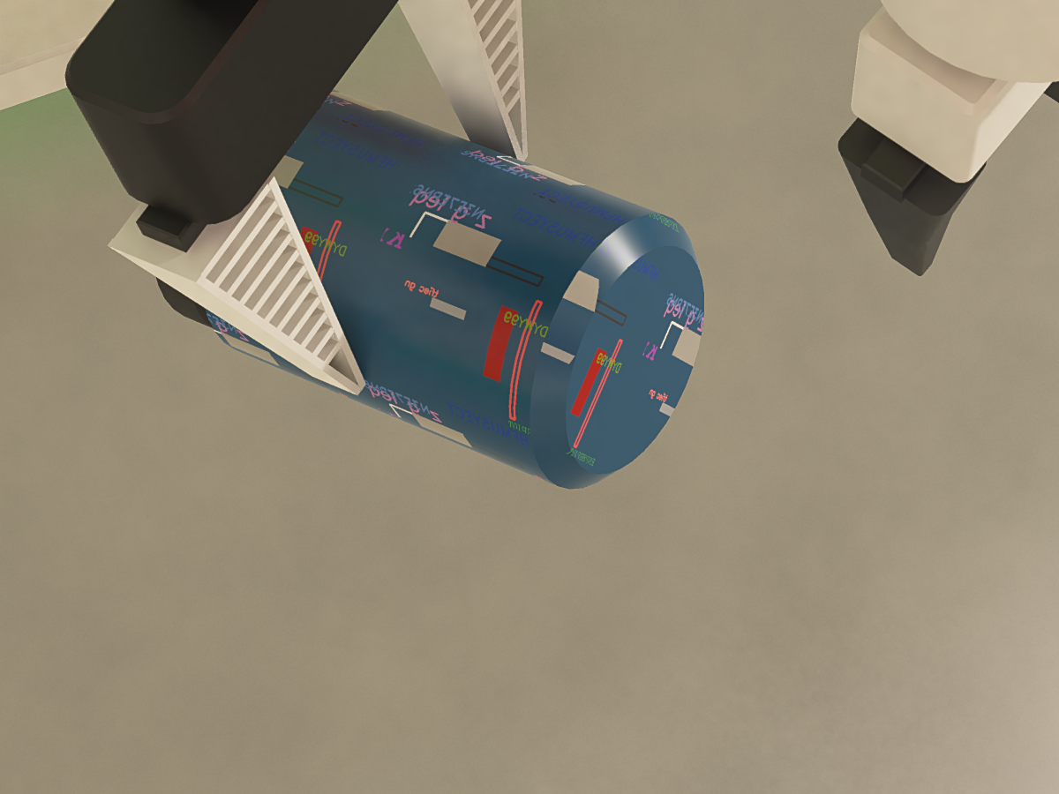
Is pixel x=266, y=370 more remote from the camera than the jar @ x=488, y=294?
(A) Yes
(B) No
A
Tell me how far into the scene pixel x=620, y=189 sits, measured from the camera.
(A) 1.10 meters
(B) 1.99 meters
B
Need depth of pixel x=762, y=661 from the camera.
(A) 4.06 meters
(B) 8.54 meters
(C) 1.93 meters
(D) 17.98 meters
C
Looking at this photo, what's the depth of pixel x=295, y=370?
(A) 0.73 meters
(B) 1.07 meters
B
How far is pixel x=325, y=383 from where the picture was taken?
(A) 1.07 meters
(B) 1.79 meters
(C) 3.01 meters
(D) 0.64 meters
A
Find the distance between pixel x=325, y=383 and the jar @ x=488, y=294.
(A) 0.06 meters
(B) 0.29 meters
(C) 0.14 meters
A
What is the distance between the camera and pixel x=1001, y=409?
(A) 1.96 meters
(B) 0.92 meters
A
